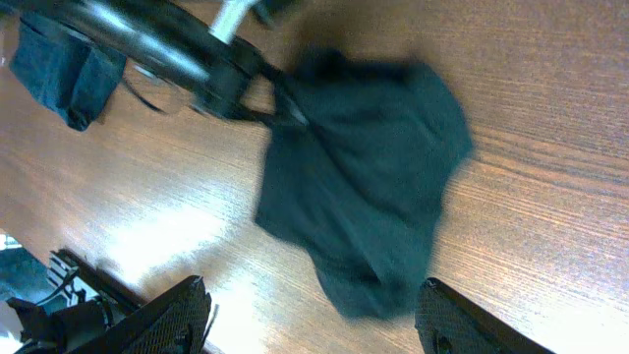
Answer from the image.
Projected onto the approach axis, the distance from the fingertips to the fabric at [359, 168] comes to 21.1 centimetres.
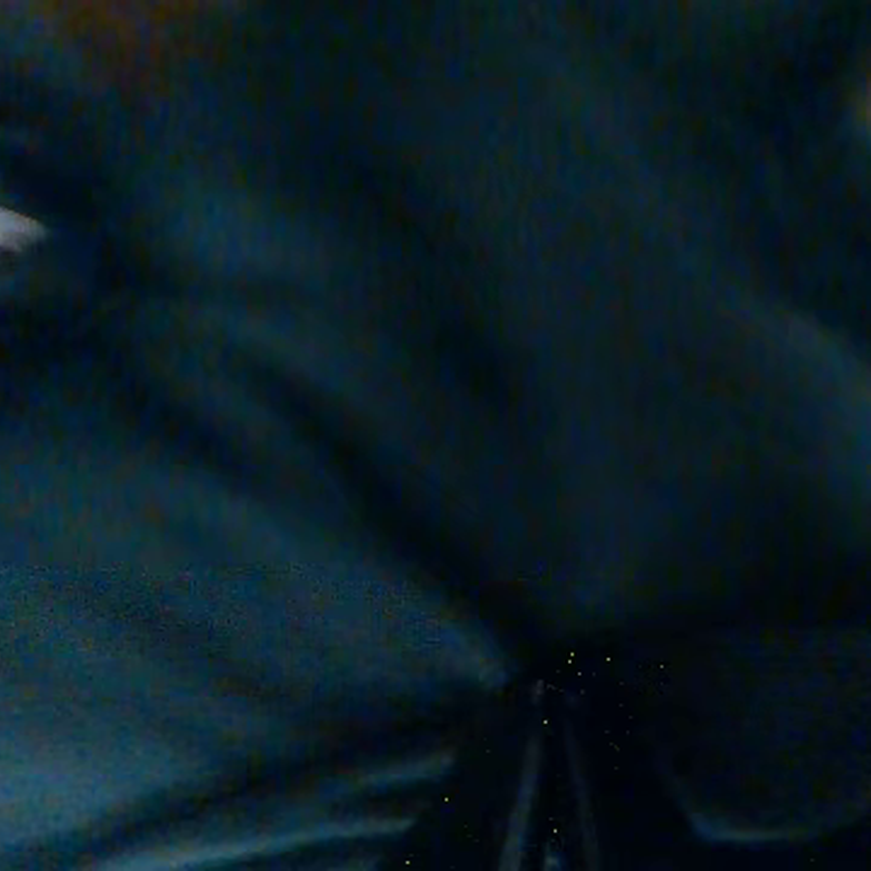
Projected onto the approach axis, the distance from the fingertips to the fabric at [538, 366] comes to 3.8 centimetres.
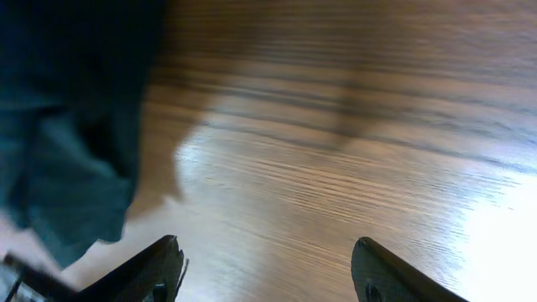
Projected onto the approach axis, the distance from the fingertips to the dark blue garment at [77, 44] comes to 5.3 centimetres.
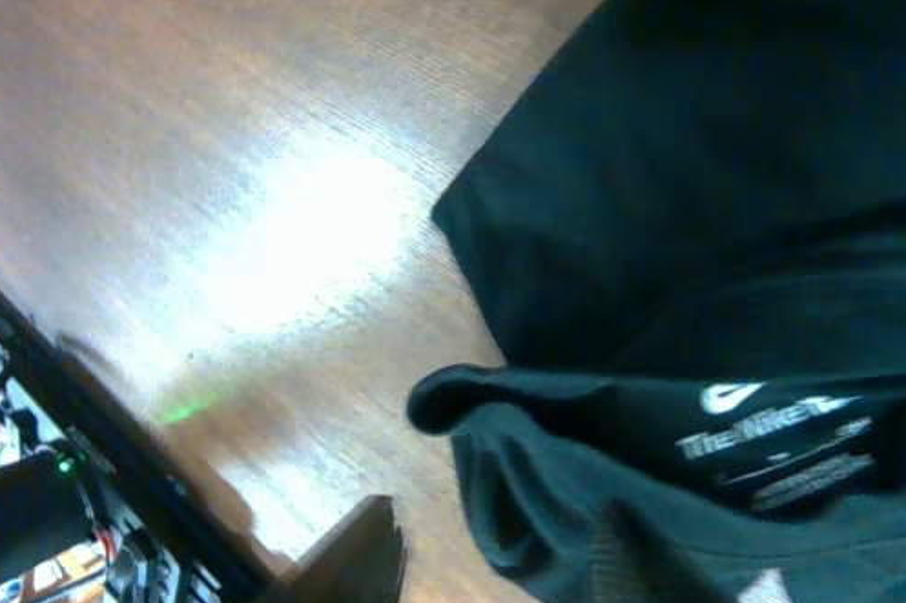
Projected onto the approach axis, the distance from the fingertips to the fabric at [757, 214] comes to 7.3 centimetres.
